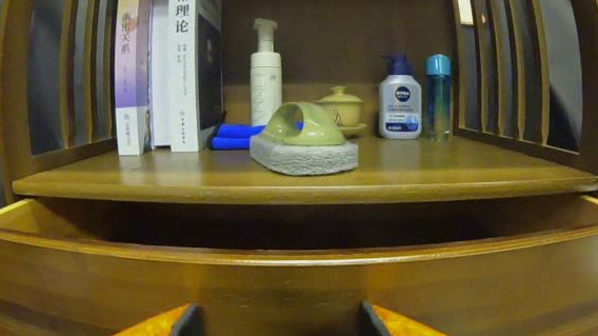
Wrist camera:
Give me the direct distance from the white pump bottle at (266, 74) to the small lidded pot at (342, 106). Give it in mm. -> 115 millimeters.
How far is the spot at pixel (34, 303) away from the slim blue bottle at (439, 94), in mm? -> 529 millimeters.
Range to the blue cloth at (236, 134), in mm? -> 403 millimeters.
